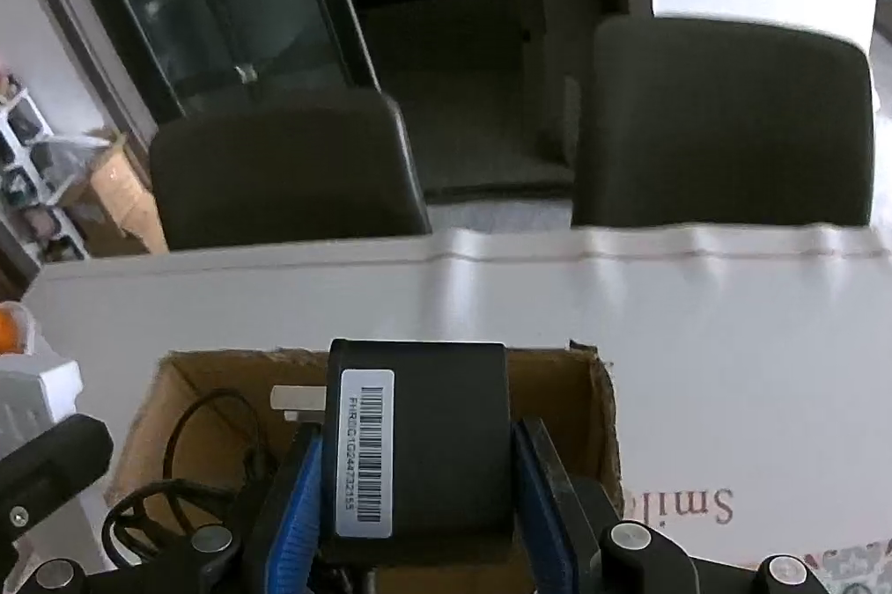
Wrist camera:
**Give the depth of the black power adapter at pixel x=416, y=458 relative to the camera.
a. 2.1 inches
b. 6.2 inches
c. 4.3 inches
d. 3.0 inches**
c

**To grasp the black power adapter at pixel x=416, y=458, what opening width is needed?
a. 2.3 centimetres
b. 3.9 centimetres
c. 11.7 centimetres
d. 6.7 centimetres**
b

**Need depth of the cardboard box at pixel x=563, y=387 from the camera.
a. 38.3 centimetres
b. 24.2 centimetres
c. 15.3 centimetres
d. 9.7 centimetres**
b

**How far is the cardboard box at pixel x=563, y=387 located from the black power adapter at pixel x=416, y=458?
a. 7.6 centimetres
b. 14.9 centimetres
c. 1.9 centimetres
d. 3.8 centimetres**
b

